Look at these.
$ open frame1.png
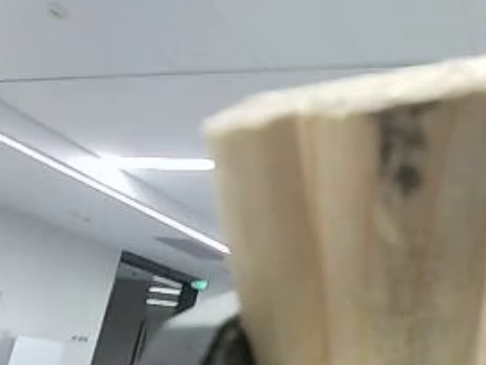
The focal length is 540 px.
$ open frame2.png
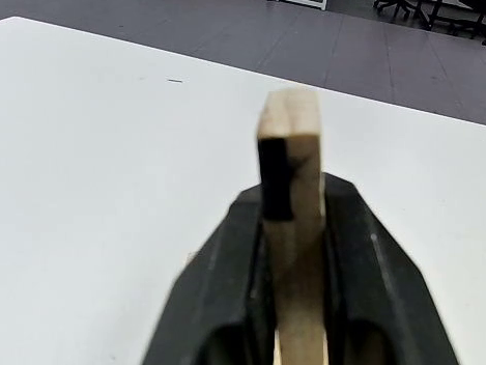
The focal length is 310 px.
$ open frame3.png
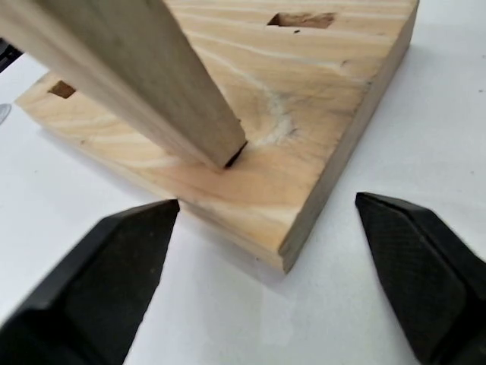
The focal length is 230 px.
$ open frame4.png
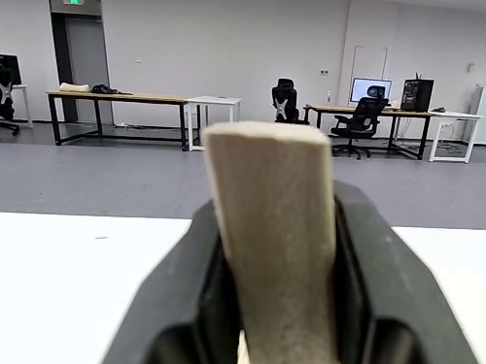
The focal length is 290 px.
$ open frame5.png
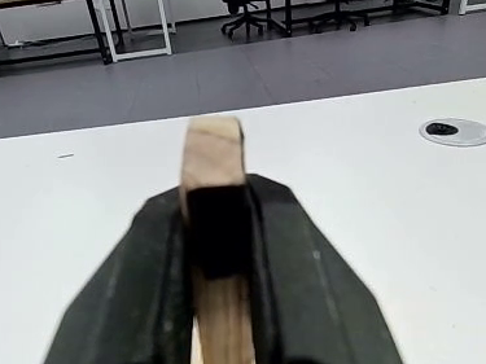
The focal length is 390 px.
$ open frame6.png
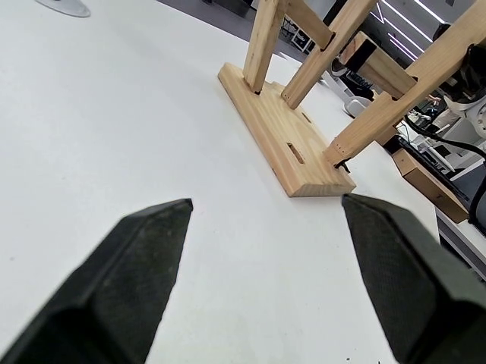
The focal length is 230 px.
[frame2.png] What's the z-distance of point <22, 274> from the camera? ~21.3 centimetres
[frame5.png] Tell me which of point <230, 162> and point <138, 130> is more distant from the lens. point <138, 130>
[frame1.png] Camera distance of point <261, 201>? ~6.5 centimetres
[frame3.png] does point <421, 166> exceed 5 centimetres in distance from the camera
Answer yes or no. yes
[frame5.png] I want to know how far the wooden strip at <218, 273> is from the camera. ~8.1 centimetres
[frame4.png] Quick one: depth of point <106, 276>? ~36.9 centimetres
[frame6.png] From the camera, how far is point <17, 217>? ~11.5 centimetres
